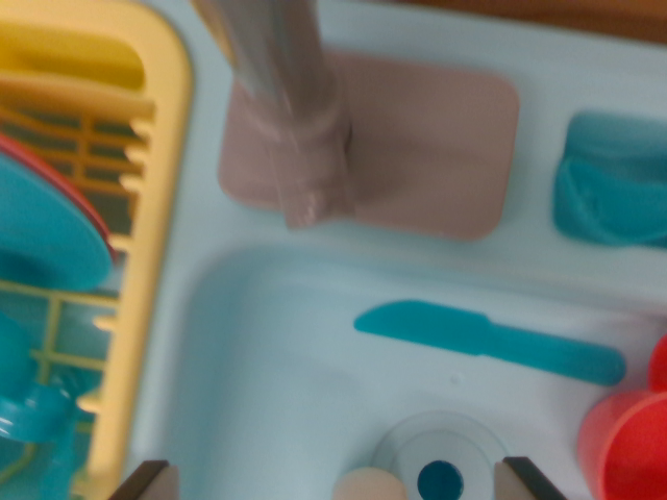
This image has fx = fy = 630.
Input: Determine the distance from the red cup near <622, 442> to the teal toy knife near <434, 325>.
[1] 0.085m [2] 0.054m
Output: 1
